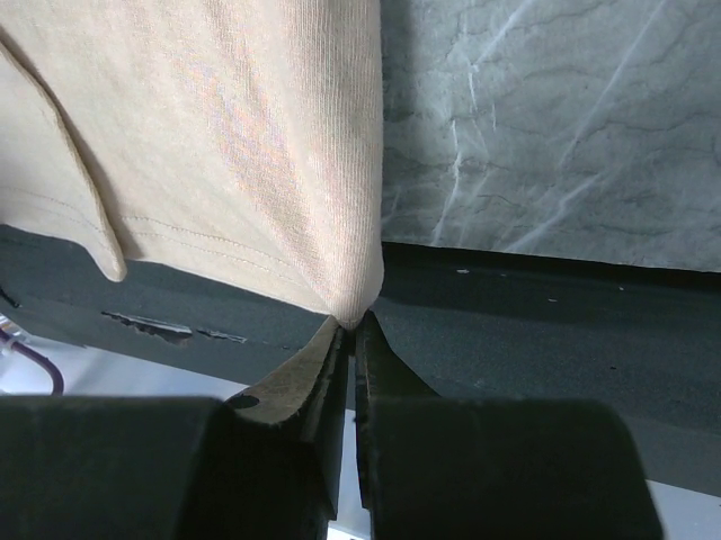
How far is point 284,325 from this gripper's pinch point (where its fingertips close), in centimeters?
5.2

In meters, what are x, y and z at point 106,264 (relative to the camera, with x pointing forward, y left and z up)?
(0.171, 0.103, 0.001)

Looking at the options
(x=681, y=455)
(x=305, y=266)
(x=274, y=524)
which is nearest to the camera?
(x=274, y=524)

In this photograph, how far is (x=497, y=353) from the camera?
0.511ft

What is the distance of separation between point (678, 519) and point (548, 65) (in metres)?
0.221

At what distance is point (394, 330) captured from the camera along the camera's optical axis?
0.166 m

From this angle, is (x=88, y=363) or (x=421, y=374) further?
(x=88, y=363)

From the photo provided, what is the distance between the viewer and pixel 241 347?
216 millimetres

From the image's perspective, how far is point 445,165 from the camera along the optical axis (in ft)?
0.359

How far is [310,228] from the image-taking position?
124 mm

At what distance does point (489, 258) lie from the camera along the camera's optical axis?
0.418ft

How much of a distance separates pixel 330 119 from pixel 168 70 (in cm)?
5.0

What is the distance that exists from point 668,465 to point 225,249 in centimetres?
18.8

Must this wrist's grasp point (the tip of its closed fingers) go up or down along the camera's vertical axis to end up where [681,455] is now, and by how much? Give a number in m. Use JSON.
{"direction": "down", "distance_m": 0.051}

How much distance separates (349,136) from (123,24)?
64 mm

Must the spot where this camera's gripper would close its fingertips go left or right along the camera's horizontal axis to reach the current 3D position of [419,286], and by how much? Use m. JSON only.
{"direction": "right", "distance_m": 0.022}

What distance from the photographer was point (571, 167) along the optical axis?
9.8 cm

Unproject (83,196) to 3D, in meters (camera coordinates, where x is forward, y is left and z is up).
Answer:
(0.157, 0.102, 0.026)

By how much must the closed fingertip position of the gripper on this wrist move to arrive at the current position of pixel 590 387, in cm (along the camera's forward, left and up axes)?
(0.2, -8.1, -2.3)

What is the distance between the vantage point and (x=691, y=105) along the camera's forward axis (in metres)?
0.081

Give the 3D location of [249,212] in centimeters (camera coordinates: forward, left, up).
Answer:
(13.3, 3.6, 1.7)

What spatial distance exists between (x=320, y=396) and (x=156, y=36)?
0.094 m

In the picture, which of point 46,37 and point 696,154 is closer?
point 696,154

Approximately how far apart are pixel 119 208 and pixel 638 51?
0.164 meters

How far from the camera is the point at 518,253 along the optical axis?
0.122m

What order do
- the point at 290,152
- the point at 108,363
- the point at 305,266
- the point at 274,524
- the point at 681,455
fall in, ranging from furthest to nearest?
the point at 108,363
the point at 681,455
the point at 305,266
the point at 290,152
the point at 274,524
